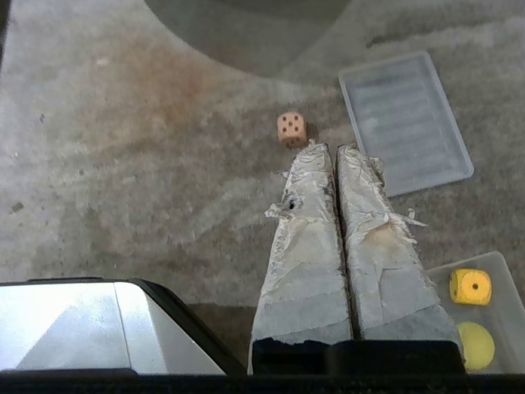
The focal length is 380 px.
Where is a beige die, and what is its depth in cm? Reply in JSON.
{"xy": [292, 128], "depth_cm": 69.5}
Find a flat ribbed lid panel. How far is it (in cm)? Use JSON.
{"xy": [404, 122], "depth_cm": 72.9}
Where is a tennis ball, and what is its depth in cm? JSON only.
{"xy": [478, 346], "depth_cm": 55.1}
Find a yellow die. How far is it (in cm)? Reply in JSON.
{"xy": [470, 287], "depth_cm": 58.0}
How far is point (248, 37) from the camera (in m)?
0.825
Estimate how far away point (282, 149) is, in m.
0.737
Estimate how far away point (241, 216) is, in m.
0.705
